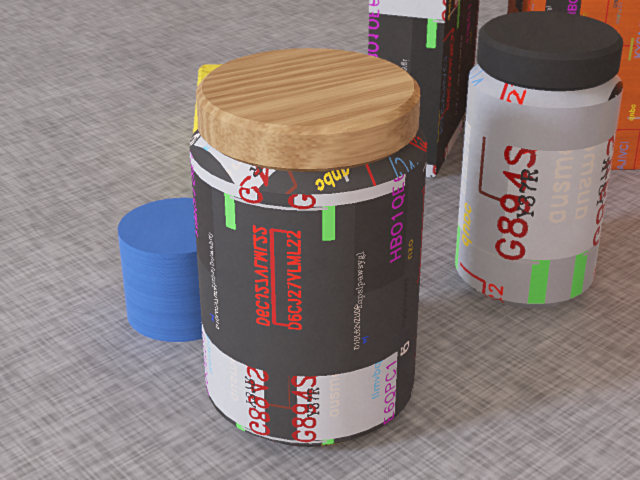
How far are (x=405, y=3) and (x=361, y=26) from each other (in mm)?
267

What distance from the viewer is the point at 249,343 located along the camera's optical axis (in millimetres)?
341

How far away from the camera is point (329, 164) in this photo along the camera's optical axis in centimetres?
30.7

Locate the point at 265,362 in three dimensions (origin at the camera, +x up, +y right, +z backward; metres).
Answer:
(-0.041, -0.018, -0.342)

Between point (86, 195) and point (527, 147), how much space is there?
0.791 ft

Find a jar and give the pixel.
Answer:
(537, 156)

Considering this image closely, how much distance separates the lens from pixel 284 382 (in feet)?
1.13

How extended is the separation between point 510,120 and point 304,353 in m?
0.13

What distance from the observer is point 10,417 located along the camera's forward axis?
0.38 m

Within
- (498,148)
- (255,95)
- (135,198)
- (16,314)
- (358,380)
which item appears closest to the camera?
(255,95)

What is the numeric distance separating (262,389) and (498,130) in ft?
0.46

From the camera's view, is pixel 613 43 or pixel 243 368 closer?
pixel 243 368

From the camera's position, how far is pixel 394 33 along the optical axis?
1.697 feet

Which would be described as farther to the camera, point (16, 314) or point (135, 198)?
point (135, 198)

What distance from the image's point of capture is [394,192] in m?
0.32

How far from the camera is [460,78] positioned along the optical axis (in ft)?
1.88

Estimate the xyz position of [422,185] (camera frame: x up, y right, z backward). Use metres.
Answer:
(0.018, 0.033, -0.336)

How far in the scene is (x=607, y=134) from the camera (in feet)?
1.33
